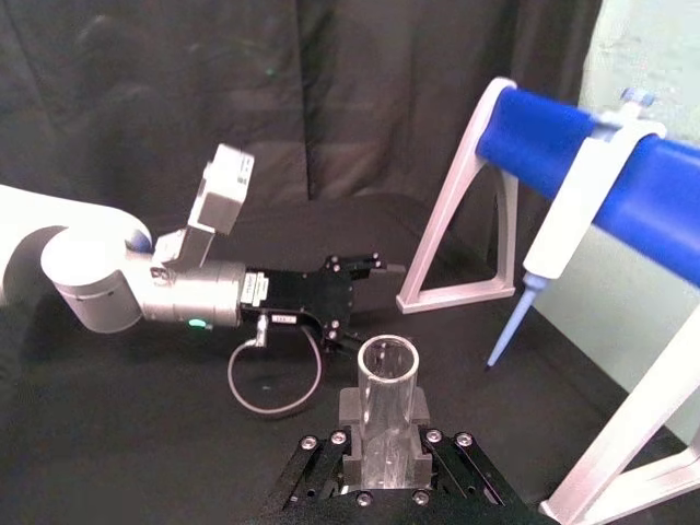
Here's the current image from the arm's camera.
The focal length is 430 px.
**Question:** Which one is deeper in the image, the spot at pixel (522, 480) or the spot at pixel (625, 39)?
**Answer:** The spot at pixel (625, 39) is further.

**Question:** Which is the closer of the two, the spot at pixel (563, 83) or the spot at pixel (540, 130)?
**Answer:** The spot at pixel (540, 130) is closest.

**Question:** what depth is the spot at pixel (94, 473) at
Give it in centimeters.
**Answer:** The camera is 35.0 centimetres from the spot at pixel (94, 473).

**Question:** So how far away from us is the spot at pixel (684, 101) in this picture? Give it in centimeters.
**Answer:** Roughly 62.2 centimetres from the viewpoint.

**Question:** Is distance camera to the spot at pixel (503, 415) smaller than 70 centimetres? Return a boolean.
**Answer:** true

